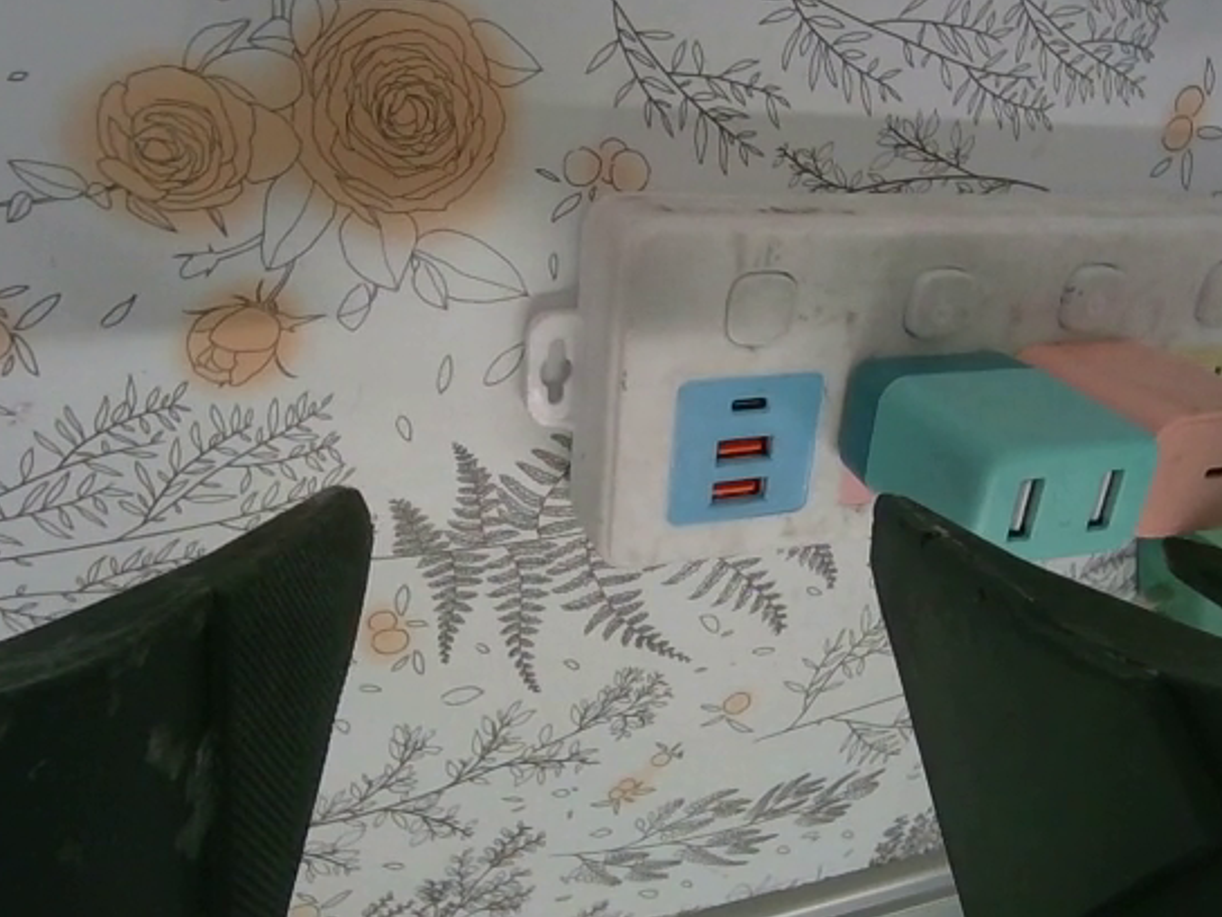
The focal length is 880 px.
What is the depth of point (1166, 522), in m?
0.17
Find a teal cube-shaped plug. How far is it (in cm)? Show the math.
Pixel: (1009, 452)
Edge pixels: (881, 396), (1137, 512)
Size in pixels = √((1137 − 881)² + (512 − 396)²) = 281 px
Actual size ≈ 5.1 cm
Depth = focal length × actual size ÷ size in pixels = 880 × 5.1 ÷ 281 = 16.0 cm
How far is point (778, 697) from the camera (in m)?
0.27
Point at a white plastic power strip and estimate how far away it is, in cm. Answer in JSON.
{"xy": [686, 304], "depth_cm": 17.1}
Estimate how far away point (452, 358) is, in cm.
19.4
